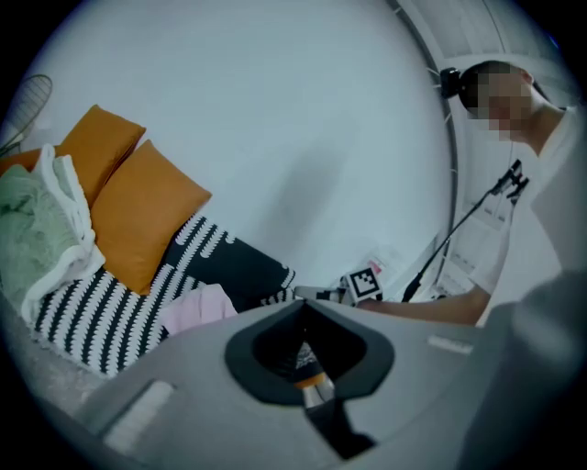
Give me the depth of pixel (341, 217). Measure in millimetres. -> 1029 mm
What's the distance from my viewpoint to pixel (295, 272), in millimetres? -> 1133 mm
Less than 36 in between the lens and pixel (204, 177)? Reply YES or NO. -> YES
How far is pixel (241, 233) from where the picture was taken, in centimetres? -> 83.7 cm
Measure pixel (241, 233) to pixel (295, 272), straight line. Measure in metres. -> 0.553 m
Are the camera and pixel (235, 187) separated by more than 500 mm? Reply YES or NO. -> YES
